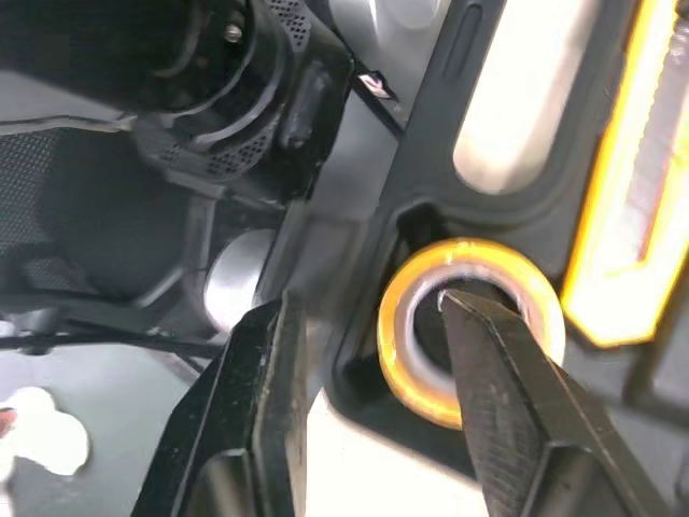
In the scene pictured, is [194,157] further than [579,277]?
Yes

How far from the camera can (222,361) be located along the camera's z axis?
69mm

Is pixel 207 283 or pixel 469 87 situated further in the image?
pixel 207 283

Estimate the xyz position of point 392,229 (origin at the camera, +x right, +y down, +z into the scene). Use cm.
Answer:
(1.5, -0.9, 12.7)

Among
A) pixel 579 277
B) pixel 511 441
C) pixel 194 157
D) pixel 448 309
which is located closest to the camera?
pixel 511 441

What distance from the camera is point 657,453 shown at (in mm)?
111

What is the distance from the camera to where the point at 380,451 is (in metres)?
0.14

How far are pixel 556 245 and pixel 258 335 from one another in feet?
0.32

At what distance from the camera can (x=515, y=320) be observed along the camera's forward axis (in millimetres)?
78

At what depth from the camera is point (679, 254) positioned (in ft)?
0.39

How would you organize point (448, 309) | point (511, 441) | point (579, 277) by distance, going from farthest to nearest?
point (579, 277) > point (448, 309) > point (511, 441)

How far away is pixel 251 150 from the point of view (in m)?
0.26

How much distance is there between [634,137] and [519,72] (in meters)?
0.04

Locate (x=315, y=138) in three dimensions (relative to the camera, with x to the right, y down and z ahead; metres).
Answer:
(-0.017, -0.082, 0.287)

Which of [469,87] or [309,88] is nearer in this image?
[469,87]

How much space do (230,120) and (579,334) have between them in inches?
8.39

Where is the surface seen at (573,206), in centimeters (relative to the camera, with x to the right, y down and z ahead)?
(7.1, -1.6, 12.8)

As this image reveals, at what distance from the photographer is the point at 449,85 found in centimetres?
13.2

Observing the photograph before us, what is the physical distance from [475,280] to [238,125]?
18.8cm

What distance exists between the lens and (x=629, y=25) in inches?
5.20

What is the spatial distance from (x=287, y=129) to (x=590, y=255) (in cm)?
19.4

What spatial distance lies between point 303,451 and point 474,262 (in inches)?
3.01

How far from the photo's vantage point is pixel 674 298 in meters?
0.12
